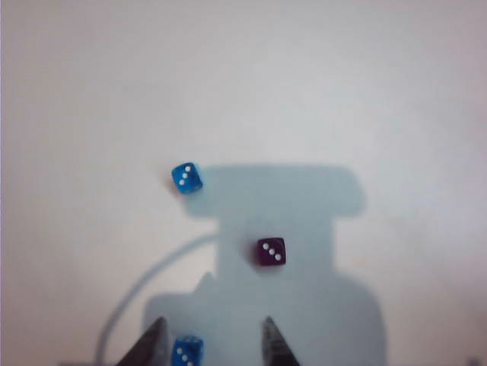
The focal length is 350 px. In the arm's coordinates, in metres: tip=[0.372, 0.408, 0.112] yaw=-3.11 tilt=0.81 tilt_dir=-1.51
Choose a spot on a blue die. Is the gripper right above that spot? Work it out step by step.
Blue die: at (186, 351)
Going straight down, the gripper lands at: (234, 300)
Offset right in the image: about -0.018 m
Offset up in the image: about -0.019 m
Image right, in the arm's axes = (cos(yaw), sin(yaw)) = (cos(-3.11), sin(-3.11)) = (-1.000, -0.032)
Image up, in the arm's axes = (-sin(yaw), cos(yaw)) = (0.032, -1.000)
Move = offset right * image right + offset up * image up = -0.018 * (-1.000, -0.032) + (-0.019) * (0.032, -1.000) = (0.017, 0.020) m
Goal = tip + move = (0.372, 0.408) + (0.017, 0.020) = (0.389, 0.428) m
Length of the move = sqrt(0.017^2 + 0.020^2) = 0.026 m
Lined up (within 0.02 m)? 0.026 >= 0.02, so no
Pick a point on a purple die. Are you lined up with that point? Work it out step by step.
Purple die: at (272, 252)
Going straight down, the gripper lands at: (234, 300)
Offset right in the image: about 0.018 m
Offset up in the image: about 0.021 m
Image right, in the arm's axes = (cos(yaw), sin(yaw)) = (cos(-3.11), sin(-3.11)) = (-1.000, -0.032)
Image up, in the arm's axes = (-sin(yaw), cos(yaw)) = (0.032, -1.000)
Move = offset right * image right + offset up * image up = 0.018 * (-1.000, -0.032) + 0.021 * (0.032, -1.000) = (-0.017, -0.022) m
Goal = tip + move = (0.372, 0.408) + (-0.017, -0.022) = (0.355, 0.386) m
Length of the move = sqrt((-0.017)^2 + (-0.022)^2) = 0.028 m
Lined up (within 0.02 m)? 0.028 >= 0.02, so no
